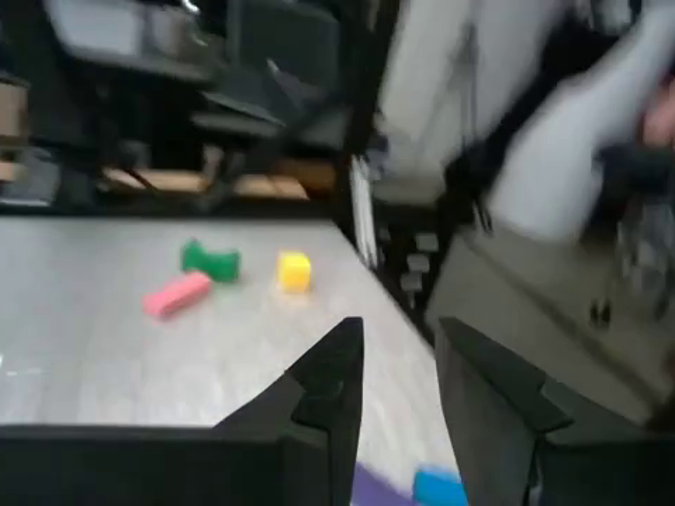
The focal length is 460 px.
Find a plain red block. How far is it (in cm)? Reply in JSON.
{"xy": [184, 290], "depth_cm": 47.2}
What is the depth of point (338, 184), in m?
0.703
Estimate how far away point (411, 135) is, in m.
3.148
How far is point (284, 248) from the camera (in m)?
0.626
